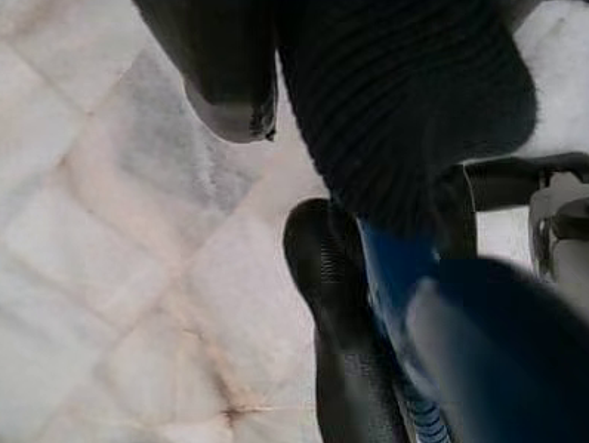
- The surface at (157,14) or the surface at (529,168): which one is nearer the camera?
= surface at (157,14)
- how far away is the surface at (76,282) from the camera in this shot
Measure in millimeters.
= 930
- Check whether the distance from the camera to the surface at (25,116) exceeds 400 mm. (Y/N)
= Y
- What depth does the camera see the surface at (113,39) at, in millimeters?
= 815
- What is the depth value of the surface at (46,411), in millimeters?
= 1009
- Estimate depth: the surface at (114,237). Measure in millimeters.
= 899
